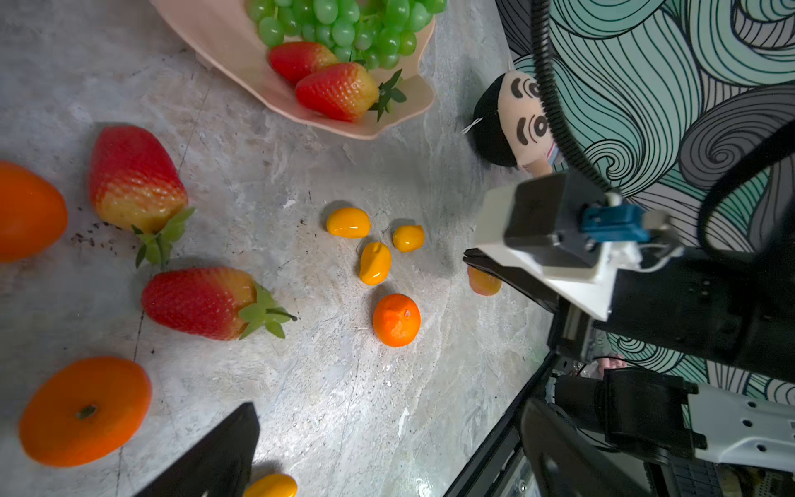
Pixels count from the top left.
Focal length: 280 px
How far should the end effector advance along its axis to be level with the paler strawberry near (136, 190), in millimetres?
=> 78 mm
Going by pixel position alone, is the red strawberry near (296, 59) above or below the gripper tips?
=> above
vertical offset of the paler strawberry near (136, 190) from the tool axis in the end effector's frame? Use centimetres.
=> up: 5.1 cm
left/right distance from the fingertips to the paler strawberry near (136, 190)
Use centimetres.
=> left: 13.0 cm
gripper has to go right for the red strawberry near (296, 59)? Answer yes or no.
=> no
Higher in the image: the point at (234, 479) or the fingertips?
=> the fingertips
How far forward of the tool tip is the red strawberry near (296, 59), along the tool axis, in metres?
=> 0.191 m
